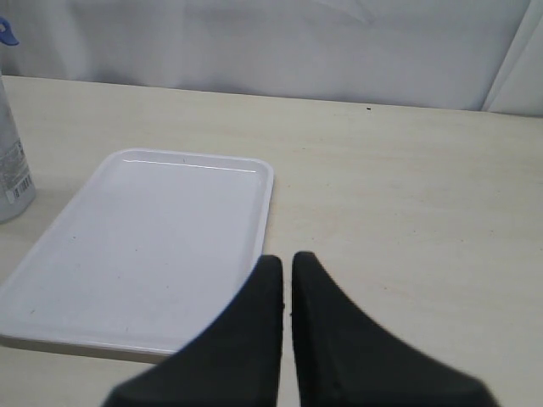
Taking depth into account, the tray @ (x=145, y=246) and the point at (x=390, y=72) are 0.467 metres apart.
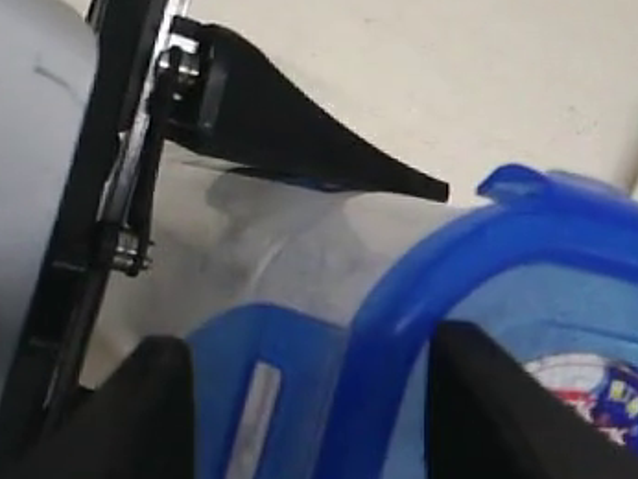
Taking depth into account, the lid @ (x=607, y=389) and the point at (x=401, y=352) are 0.037 metres apart.
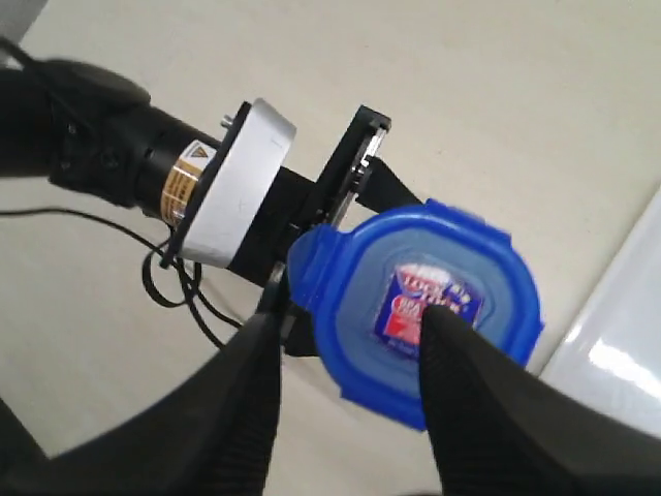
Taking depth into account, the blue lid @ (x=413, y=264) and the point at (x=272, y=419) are 0.073 metres apart.
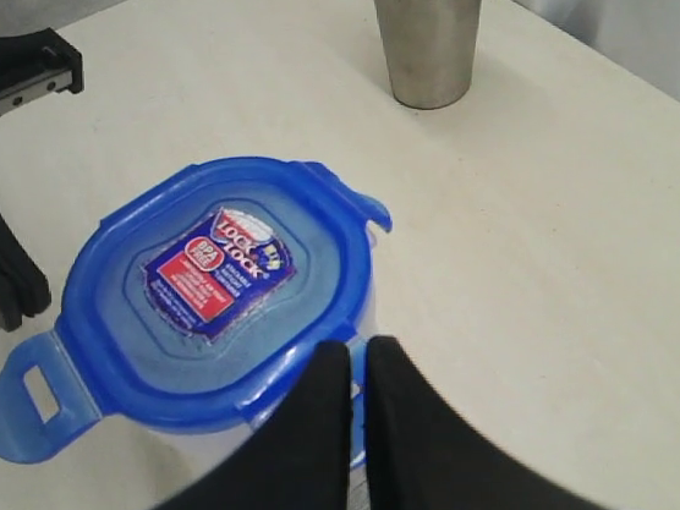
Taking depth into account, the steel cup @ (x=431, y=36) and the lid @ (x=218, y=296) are 0.297 metres apart.
